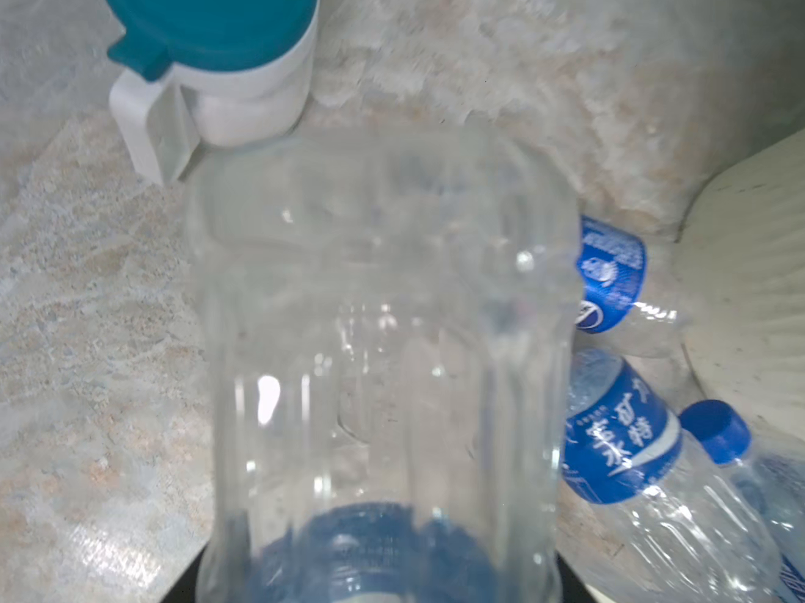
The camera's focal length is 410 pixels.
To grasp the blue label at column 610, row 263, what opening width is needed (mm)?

Around 33 mm, I'd say.

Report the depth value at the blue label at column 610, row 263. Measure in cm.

The depth is 20.6 cm.

